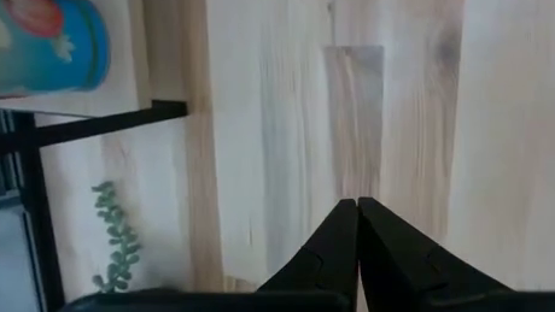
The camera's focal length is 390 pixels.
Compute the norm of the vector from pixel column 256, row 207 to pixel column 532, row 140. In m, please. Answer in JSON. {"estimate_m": 0.191}
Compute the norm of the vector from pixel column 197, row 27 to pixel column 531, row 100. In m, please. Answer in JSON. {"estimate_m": 0.226}
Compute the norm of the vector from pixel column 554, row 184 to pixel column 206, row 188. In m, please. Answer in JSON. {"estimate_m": 0.241}
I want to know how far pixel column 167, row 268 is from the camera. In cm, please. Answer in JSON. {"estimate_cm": 36.7}
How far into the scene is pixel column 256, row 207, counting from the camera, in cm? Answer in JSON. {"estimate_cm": 30.1}
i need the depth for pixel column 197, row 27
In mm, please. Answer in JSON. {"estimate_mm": 291}
